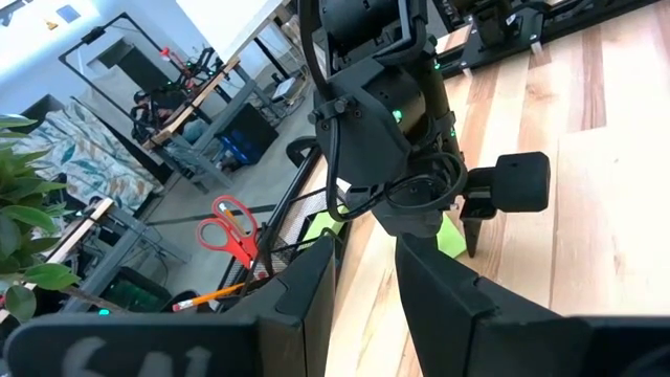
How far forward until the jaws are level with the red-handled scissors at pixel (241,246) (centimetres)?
29.6

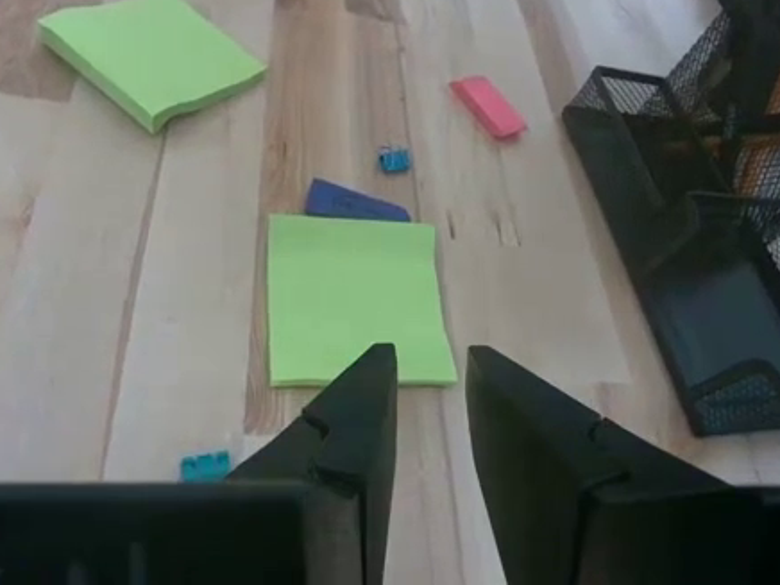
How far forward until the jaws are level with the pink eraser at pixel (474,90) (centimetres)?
26.1

